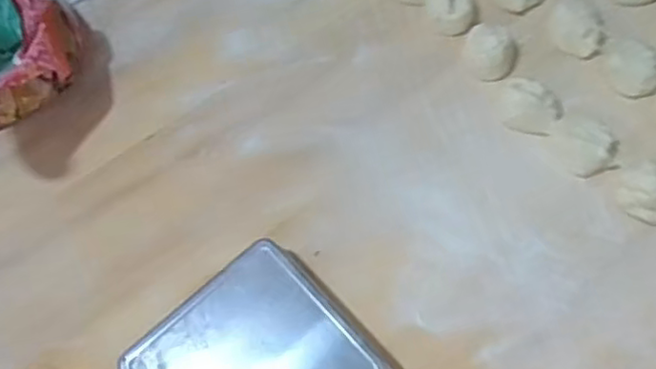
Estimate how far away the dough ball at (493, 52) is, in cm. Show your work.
Endpoints: (489, 24), (489, 81)
Physical size ~ 5.3 cm
Apparent size = 81 - 24 = 57 px
Focal length ~ 670 px
Distance from the camera = focal length * physical size / apparent size = 670 * 5.3 / 57 = 62.3 cm
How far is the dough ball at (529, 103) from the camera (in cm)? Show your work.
Endpoints: (498, 106), (561, 106)
Physical size ~ 5.6 cm
Apparent size = 561 - 498 = 63 px
Distance from the camera = focal length * physical size / apparent size = 670 * 5.6 / 63 = 59.6 cm
